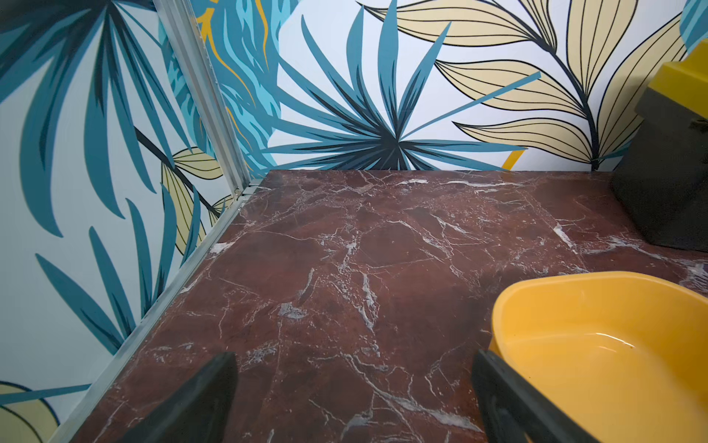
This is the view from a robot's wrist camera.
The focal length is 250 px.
Input: Range to the surface at <516, 222>?
(a) 173 mm (b) 484 mm (c) 244 mm (d) 343 mm
Output: d
Input: depth from camera for the surface at <65, 73>
(a) 456 mm (b) 241 mm (c) 865 mm
Output: b
Input: Please tell me the depth of the surface at <208, 296> as seen from the camera.
(a) 654 mm (b) 284 mm (c) 993 mm (d) 431 mm
Output: b
Input: I wonder if the surface at <380, 52> is further away from the camera than the surface at <349, 269>.
(a) Yes (b) No
Output: a
Input: I'd like the distance from the camera to the surface at <231, 39>.
(a) 581 mm (b) 890 mm (c) 379 mm (d) 247 mm
Output: c
Input: What's the straight distance from the surface at <380, 52> over to the surface at <541, 421>?
(a) 418 mm (b) 200 mm (c) 1822 mm (d) 873 mm
Output: a
Input: Need depth of the surface at <541, 421> from the camera.
(a) 62 mm (b) 36 mm
Output: a
Input: Distance of the surface at <516, 222> relative to the surface at <65, 73>?
(a) 1983 mm (b) 1029 mm (c) 534 mm (d) 3822 mm
Output: c
